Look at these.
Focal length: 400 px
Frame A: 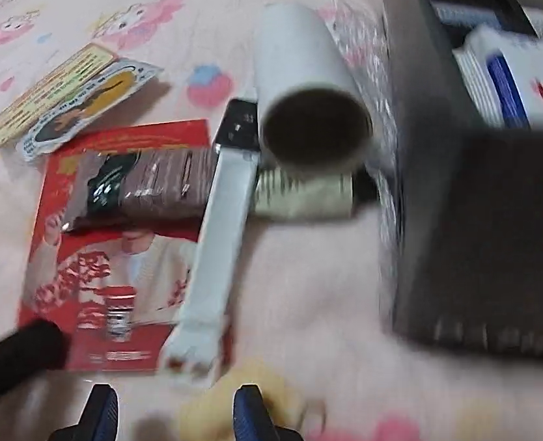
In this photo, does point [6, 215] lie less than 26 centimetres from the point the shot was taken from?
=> yes
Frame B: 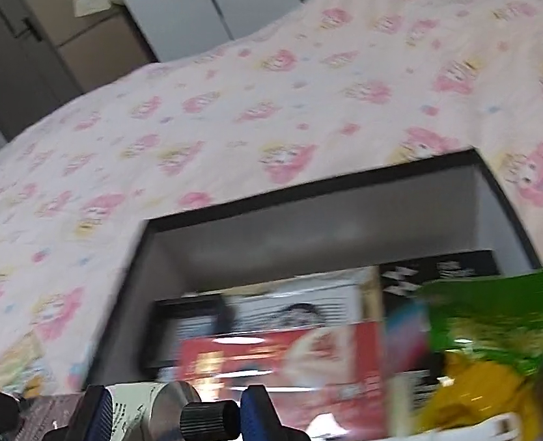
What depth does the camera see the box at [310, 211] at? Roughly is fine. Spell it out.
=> thirty-three centimetres
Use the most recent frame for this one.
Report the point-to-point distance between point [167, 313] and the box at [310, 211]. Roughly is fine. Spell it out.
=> fifteen centimetres
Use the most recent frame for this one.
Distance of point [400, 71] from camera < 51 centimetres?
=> no
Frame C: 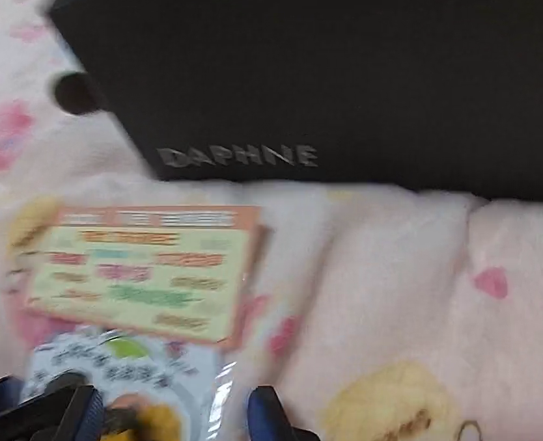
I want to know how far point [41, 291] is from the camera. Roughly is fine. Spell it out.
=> sixteen centimetres
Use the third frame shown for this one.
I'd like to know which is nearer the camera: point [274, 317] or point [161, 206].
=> point [274, 317]
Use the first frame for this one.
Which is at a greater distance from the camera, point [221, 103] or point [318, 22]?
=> point [221, 103]
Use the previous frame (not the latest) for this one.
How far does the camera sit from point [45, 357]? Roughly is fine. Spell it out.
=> thirty-eight centimetres
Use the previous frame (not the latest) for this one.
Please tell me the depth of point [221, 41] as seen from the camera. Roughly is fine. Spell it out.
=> one hundred eighty-six centimetres
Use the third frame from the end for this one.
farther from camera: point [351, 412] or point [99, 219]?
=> point [99, 219]
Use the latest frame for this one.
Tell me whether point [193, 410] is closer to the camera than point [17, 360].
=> yes
